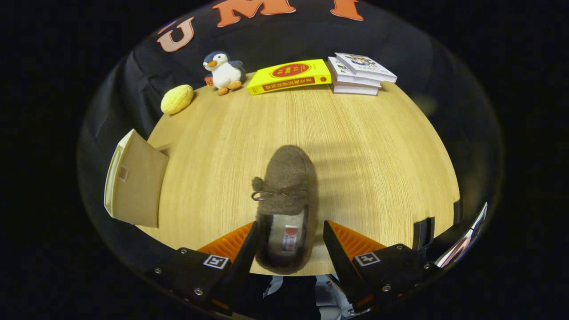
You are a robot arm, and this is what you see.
Q: Does the yellow book @ (x=289, y=76) fall at a range of less than 7 inches from the camera? Reply YES or NO.
A: NO
Q: Does the yellow bun-shaped toy @ (x=176, y=99) fall at a range of less than 40 inches from the camera? Reply YES or NO.
A: YES
Q: Does the wooden table @ (x=364, y=146) fall at a range of less than 18 inches from the camera? Reply YES or NO.
A: YES
Q: Does the plush penguin @ (x=225, y=72) fall at a range of less than 9.1 inches from the camera? Reply YES or NO.
A: NO
Q: Does the point at (x=338, y=62) fall at a range of less than 23 inches from the camera? Reply YES or NO.
A: YES
Q: Does the point at (x=354, y=107) fall at a range of less than 30 inches from the camera? Reply YES or NO.
A: YES
Q: How far apart are the yellow book @ (x=289, y=76) and the wooden table @ (x=364, y=146) in real space, point to point, in inches?
A: 12.4 inches
Q: What's the range from the camera to the point at (x=188, y=102), in inches?
A: 18.8 inches
